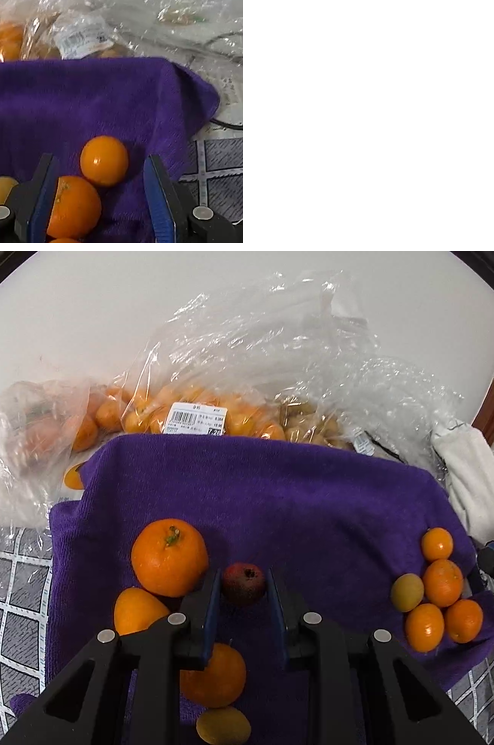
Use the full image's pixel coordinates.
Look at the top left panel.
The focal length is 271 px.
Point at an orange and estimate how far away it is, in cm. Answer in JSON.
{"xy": [104, 161], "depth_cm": 16.7}
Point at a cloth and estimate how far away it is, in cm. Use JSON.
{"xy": [30, 102], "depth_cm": 25.2}
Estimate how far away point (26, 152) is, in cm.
21.3
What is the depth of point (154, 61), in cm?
21.6
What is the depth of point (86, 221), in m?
0.143
